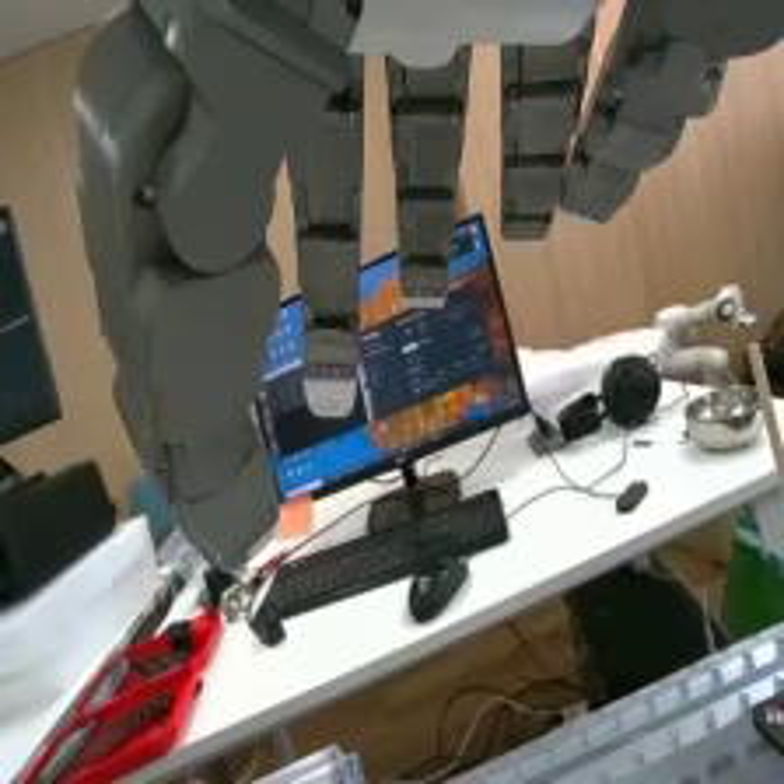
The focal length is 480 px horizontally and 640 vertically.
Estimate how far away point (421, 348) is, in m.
0.994
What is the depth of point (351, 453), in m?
1.007
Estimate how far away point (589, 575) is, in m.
0.640
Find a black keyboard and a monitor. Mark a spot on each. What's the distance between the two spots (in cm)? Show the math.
Black keyboard: pixel (477, 523), depth ≈ 81.2 cm
Monitor: pixel (428, 379), depth ≈ 99.2 cm
Offset in the image plane ≈ 19.9 cm
Depth offset = 99.2 - 81.2 = 18.0 cm
Straight-line distance = √(offset in the image plane² + depth offset²) = √(19.9² + 18.0²) = 26.8 cm
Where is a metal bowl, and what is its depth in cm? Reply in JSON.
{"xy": [722, 421], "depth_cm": 73.4}
